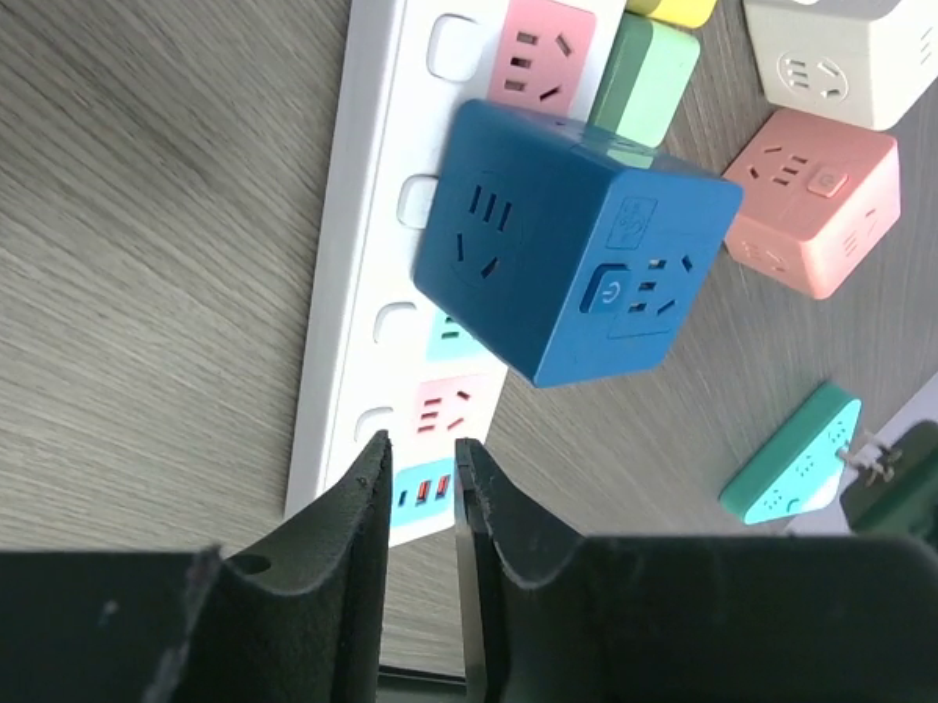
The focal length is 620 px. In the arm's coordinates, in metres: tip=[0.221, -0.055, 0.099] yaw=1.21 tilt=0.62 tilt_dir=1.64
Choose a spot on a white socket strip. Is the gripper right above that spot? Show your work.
White socket strip: pixel (423, 43)
Going straight down, the gripper lands at: (286, 291)
Error right in the image ≈ 0.035 m
Error up in the image ≈ 0.077 m
Image right, in the arm's axes = (cos(yaw), sin(yaw)) = (cos(1.21), sin(1.21)) = (0.353, 0.936)
Image up, in the arm's axes = (-sin(yaw), cos(yaw)) = (-0.936, 0.353)
Move = error right * image right + error up * image up = 0.035 * (0.353, 0.936) + 0.077 * (-0.936, 0.353) = (-0.060, 0.060) m
Goal = tip + move = (0.221, -0.055) + (-0.060, 0.060) = (0.161, 0.005) m
Distance to move = sqrt((-0.060)^2 + 0.060^2) = 0.085 m
Lined up (within 0.02 m)? 0.085 >= 0.02, so no
